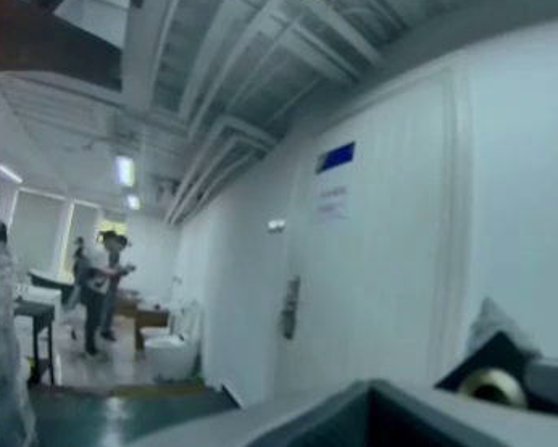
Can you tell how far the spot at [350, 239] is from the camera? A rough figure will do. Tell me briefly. Roughly 1.0 m from the viewpoint.
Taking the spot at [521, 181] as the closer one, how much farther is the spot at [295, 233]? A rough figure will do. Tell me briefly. The spot at [295, 233] sits 0.9 m further back.
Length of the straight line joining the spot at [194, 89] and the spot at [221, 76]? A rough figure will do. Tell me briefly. approx 0.3 m
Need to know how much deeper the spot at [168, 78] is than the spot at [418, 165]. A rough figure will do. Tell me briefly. Around 1.2 m deeper.
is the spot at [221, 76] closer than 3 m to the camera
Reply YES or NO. YES
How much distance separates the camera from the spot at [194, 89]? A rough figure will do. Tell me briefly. About 1.7 m.
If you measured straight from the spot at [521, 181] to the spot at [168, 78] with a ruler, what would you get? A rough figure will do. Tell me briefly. That's roughly 2.5 m.
